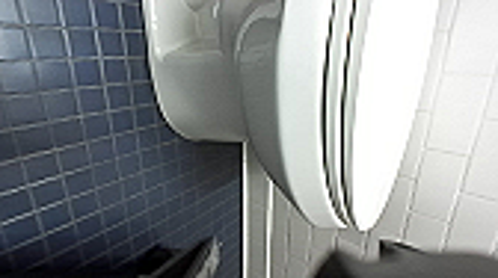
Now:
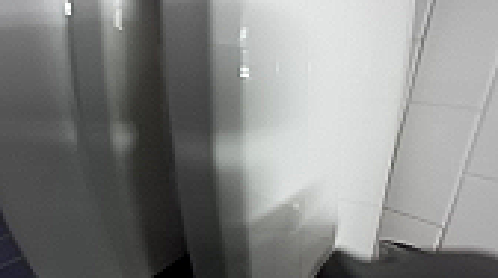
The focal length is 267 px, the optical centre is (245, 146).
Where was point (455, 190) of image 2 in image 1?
[464, 128]
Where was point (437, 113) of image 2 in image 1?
[451, 77]
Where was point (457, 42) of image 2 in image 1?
[464, 28]
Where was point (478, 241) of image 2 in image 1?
[480, 159]
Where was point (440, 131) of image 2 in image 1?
[453, 89]
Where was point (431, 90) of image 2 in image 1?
[446, 62]
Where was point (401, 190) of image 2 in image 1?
[427, 132]
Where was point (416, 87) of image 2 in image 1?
[436, 60]
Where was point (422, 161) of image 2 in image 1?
[441, 111]
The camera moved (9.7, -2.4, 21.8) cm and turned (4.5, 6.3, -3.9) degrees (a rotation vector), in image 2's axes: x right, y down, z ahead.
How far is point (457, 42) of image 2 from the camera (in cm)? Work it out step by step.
Same point in image 1: (464, 28)
Lens distortion: small
Corrected for the turn = (464, 28) rotated by (-4.5, -6.3, 3.9) degrees = (420, 73)
Disparity in x = 420 − 457 = -37 px
Pixels from centre = 420 − 245 = 175 px
Depth = (focal length × move right − pixels from centre × move ahead) / disparity = (267 × 9.7 − 175 × 21.8) / (-37) = (2589.9 − 3815) / (-37) = -1225.1 / (-37) = 33.1 cm
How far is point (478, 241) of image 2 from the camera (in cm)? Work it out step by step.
Same point in image 1: (480, 159)
Lens distortion: small
Corrected for the turn = (480, 159) rotated by (-4.5, -6.3, 3.9) degrees = (432, 192)
Disparity in y = 192 − 241 = -49 px
Pixels from centre = 192 − 146 = 46 px
Depth = (focal length × move down − pixels from centre × move ahead) / disparity = (267 × (-2.4) − 46 × 21.8) / (-49) = (-640.8 − 1002.8) / (-49) = -1643.6 / (-49) = 33.5 cm
